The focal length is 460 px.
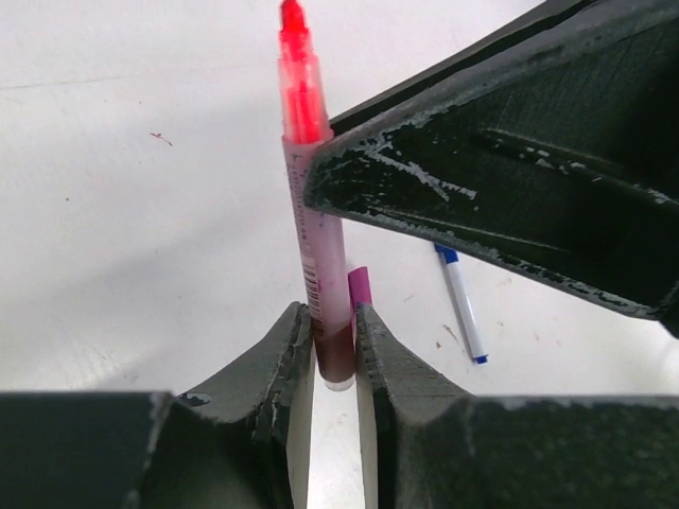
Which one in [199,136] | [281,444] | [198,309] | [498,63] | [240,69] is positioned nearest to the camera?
[281,444]

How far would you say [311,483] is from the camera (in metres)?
0.218

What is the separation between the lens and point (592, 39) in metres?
0.076

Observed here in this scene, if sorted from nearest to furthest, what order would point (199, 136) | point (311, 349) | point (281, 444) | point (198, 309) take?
1. point (281, 444)
2. point (311, 349)
3. point (198, 309)
4. point (199, 136)

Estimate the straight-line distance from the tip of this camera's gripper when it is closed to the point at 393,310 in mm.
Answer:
139

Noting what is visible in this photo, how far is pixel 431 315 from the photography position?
0.985 feet

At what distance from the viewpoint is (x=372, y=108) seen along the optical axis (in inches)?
3.72

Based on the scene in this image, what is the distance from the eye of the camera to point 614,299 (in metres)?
0.095

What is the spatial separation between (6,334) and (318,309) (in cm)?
13.1

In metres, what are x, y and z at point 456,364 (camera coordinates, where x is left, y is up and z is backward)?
(-0.076, -0.072, -0.299)

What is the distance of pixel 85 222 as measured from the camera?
199 mm

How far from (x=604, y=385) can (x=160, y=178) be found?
387 mm

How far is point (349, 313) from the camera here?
0.121m

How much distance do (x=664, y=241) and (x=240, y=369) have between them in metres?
0.088

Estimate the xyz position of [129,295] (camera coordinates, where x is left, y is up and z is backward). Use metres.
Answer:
(0.091, -0.018, -0.199)

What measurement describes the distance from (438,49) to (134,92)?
28.8cm

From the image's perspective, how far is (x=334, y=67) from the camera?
1.077ft

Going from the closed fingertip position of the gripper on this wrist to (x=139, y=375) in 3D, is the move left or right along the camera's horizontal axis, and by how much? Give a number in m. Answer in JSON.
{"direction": "left", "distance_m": 0.082}

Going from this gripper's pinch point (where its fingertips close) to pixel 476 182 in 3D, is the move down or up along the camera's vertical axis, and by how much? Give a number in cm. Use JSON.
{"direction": "up", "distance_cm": 3.4}

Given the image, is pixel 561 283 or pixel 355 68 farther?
pixel 355 68

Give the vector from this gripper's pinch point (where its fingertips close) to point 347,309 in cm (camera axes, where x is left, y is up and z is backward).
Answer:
(-0.3, 0.6, 3.0)

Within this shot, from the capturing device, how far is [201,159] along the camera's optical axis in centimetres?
24.2

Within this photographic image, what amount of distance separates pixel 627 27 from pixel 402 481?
0.256 feet

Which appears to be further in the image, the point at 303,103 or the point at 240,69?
the point at 240,69

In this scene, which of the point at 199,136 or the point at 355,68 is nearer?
the point at 199,136

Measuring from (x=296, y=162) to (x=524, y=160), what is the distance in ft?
0.148

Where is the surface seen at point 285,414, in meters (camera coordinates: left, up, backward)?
(0.008, -0.023, -0.066)
